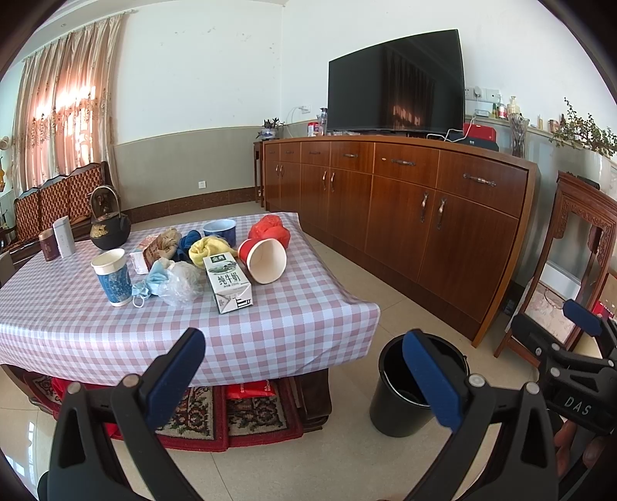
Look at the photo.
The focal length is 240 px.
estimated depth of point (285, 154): 1.87 m.
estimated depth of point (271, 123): 2.36 m.
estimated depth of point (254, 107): 2.42 m.
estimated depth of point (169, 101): 1.91 m.
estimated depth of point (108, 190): 1.86 m.
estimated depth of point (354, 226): 1.36 m.
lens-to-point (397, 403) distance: 0.42 m.
